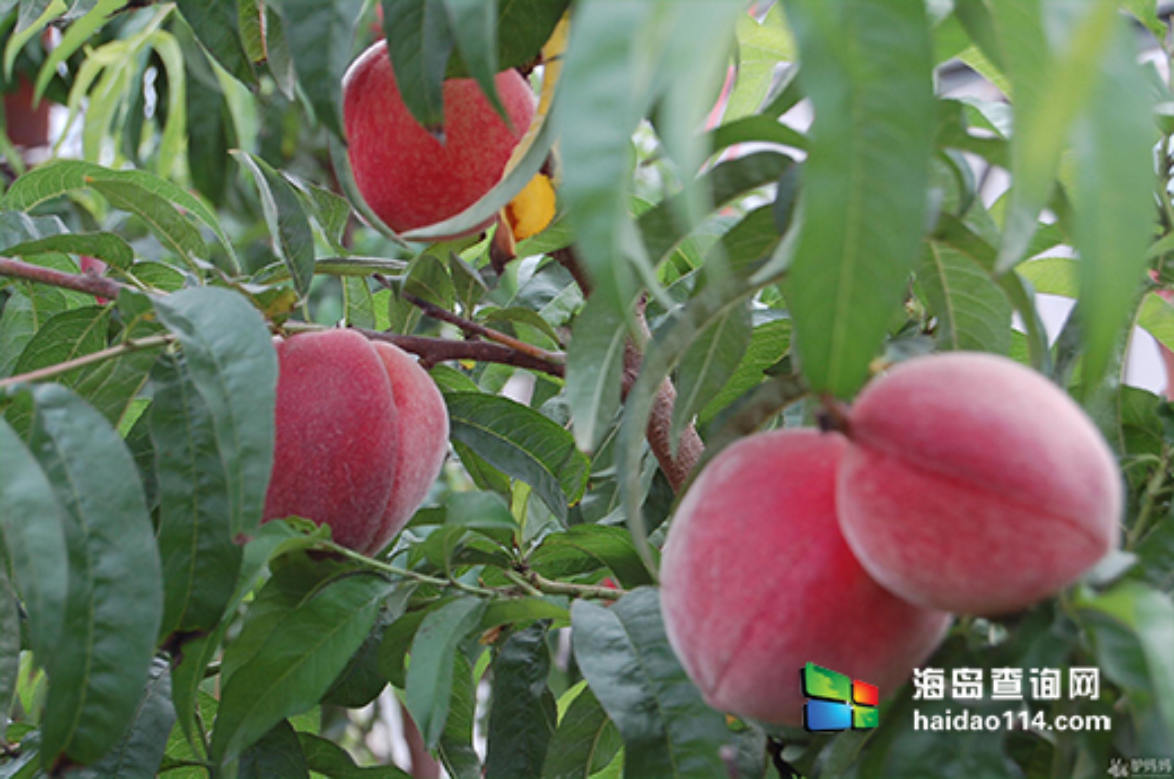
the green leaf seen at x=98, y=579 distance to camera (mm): 444
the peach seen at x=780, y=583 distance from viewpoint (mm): 425
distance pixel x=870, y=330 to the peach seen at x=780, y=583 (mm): 76
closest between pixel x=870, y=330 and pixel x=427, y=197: pixel x=870, y=330
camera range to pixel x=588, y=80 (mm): 346
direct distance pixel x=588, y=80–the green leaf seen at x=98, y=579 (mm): 199
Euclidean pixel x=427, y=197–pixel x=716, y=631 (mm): 224
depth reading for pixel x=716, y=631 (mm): 436
